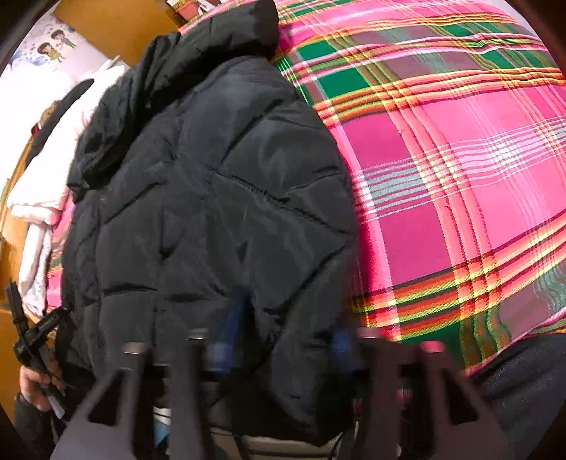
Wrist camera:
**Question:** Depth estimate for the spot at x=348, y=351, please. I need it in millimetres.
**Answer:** 67mm

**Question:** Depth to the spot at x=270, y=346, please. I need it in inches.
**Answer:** 3.7in

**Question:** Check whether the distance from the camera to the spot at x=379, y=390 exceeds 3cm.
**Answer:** Yes

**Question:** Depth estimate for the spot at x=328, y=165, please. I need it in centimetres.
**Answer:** 10.9cm

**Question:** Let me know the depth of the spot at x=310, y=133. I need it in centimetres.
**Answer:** 11.4cm

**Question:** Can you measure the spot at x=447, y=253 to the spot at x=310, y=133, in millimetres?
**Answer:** 101mm

